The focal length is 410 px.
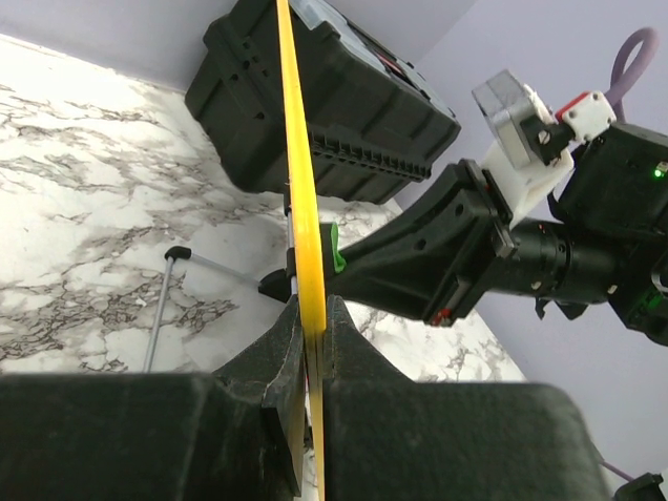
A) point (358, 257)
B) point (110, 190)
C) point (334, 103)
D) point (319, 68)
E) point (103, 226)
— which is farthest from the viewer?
point (334, 103)

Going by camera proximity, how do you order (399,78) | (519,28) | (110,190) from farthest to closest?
(519,28) → (399,78) → (110,190)

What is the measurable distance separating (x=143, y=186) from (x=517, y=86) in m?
0.341

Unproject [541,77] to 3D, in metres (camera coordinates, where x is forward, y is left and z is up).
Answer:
(0.735, -0.374, 0.312)

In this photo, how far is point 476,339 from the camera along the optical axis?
71.9 centimetres

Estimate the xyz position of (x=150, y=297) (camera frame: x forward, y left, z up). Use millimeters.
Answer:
(330, 148, -38)

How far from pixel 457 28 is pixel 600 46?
0.842 ft

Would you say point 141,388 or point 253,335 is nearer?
point 141,388

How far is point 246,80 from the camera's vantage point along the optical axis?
0.467 m

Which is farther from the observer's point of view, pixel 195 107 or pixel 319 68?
pixel 195 107

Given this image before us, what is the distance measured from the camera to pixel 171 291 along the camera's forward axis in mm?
348

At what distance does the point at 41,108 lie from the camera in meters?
0.377

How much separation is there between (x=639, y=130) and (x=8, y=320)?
405 mm

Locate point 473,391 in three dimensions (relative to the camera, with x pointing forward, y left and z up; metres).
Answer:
(0.039, -0.013, -0.014)

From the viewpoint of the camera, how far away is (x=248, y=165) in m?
0.498

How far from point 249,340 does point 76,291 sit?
0.472 ft

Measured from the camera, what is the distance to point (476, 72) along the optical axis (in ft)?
2.610

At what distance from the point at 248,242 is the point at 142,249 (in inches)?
4.99

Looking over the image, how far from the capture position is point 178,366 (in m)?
0.309

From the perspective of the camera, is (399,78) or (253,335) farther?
(399,78)

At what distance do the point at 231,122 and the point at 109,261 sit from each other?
24.8cm

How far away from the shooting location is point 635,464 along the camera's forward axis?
0.717 m

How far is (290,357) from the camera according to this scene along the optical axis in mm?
101
